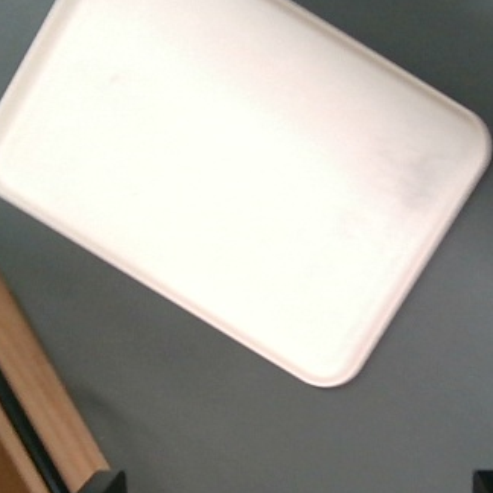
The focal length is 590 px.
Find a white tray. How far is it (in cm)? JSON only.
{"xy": [186, 124], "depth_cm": 50.4}
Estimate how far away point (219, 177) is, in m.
0.51
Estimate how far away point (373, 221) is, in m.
0.51
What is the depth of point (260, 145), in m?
0.50
